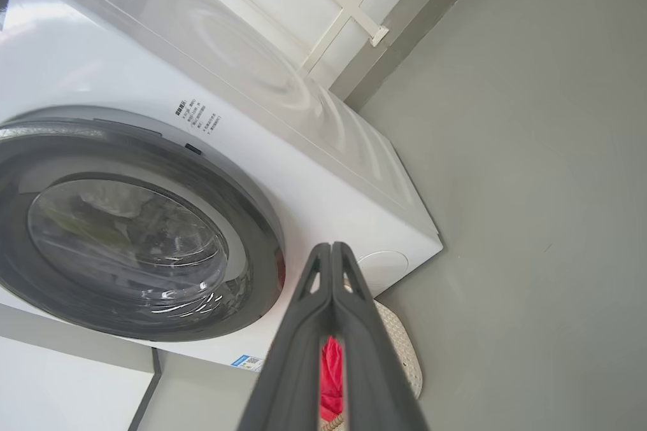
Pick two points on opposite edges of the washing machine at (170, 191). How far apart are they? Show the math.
Real size ≈ 69.5 cm
Edges: (136, 340), (216, 1)
Apparent size = sqrt((216 - 136)^2 + (340 - 1)^2) = 348 px
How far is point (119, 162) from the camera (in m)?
0.37
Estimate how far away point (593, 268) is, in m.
0.38
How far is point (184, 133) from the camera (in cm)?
38.9
